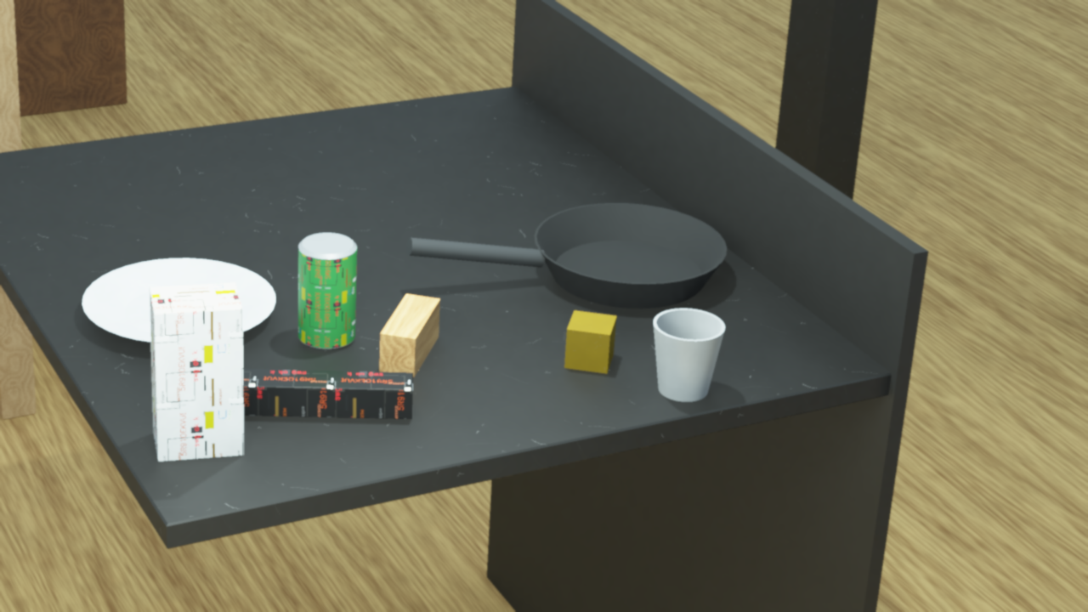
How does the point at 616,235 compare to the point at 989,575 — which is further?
the point at 989,575

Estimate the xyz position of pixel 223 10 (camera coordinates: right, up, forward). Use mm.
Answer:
(-915, 842, 6268)

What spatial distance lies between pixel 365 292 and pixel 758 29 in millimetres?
3883

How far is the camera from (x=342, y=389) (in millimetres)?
2373

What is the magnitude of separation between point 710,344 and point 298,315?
0.478m

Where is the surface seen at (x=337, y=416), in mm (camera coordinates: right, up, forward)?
(-225, -121, 2387)

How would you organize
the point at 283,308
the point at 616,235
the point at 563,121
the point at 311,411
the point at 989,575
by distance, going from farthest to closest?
the point at 989,575, the point at 563,121, the point at 616,235, the point at 283,308, the point at 311,411

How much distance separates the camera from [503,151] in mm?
3093

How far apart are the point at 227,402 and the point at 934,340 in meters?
2.624

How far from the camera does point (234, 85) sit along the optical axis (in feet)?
18.842

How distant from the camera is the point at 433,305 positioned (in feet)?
8.319

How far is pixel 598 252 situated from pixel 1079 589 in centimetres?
143.2

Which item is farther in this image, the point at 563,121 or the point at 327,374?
the point at 563,121

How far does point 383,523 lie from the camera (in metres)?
3.870

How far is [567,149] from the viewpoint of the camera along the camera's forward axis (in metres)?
3.115

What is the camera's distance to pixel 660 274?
275.1 centimetres

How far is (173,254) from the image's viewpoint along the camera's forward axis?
2.734 m
